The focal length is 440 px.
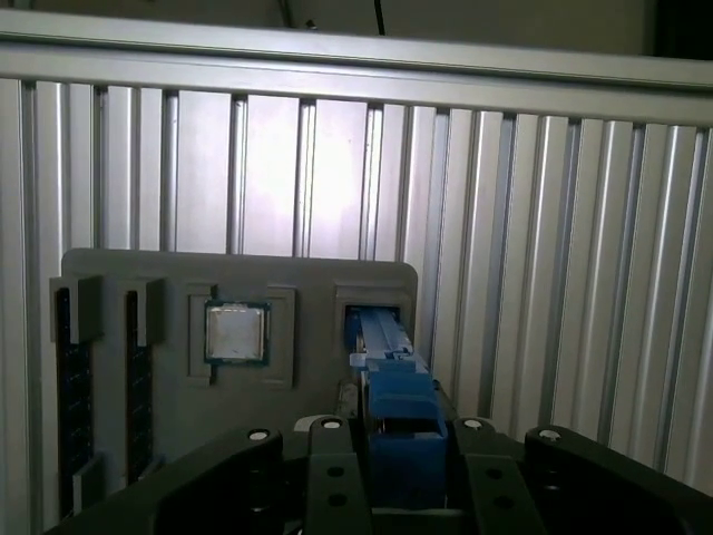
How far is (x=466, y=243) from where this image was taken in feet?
0.875

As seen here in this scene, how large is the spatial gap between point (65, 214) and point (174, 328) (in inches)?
3.66

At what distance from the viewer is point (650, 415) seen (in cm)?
28.3

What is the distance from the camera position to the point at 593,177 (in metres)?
0.265

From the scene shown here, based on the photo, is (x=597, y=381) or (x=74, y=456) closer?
(x=74, y=456)

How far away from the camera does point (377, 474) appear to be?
120 millimetres

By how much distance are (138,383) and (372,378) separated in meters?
0.167

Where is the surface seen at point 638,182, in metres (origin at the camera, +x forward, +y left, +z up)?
(0.268, -0.173, 0.056)

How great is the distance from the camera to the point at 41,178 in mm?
252

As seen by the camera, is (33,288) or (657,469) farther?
(657,469)

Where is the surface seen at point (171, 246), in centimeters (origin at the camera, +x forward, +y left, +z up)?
(25.9, 11.0, 1.5)

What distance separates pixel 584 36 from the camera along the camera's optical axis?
0.288m

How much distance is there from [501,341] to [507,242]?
0.202ft

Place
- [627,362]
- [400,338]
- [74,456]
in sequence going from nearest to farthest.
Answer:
[400,338]
[74,456]
[627,362]

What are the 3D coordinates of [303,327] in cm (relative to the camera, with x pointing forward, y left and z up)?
(25.7, 3.1, -3.2)

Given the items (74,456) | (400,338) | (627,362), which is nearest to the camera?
(400,338)

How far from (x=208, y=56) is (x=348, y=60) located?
3.13 inches

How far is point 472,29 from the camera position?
28.7 centimetres

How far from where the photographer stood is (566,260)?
0.888 feet

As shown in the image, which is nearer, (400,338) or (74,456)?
(400,338)

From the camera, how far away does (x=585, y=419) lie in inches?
11.09

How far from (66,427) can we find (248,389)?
3.96 inches

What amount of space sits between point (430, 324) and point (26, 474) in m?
0.267
